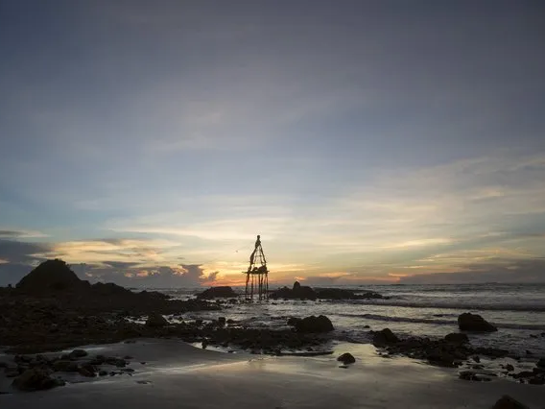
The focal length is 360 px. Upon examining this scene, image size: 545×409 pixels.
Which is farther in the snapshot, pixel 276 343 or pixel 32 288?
pixel 32 288

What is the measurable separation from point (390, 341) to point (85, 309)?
27.9m

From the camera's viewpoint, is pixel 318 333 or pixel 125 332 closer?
pixel 125 332

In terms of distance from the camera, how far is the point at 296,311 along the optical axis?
1843 inches

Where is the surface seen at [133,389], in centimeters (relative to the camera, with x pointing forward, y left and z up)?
(860, 332, -442)

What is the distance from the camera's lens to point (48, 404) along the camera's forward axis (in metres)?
7.23

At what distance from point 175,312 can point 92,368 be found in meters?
31.1

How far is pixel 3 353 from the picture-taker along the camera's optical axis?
1211cm

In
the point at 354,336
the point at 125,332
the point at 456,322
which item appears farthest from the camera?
the point at 456,322

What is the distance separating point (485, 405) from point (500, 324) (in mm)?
23637

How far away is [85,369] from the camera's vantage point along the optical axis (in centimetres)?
996

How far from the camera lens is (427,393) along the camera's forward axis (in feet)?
33.1

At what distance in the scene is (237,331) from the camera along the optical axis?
22.2 m

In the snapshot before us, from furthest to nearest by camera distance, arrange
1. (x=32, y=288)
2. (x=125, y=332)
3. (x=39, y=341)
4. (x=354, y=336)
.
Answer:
(x=32, y=288)
(x=354, y=336)
(x=125, y=332)
(x=39, y=341)

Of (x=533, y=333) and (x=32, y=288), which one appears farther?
(x=32, y=288)

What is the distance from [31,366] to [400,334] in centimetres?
2049

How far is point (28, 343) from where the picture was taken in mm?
14774

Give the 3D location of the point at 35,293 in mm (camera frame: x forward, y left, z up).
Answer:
(40705, 26976, -10157)

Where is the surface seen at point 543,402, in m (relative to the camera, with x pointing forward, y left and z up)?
(9.93, -7.21, -5.29)

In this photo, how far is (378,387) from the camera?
10.3 metres

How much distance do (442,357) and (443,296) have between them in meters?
69.3

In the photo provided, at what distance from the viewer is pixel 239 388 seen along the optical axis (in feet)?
30.7

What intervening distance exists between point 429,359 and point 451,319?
816 inches
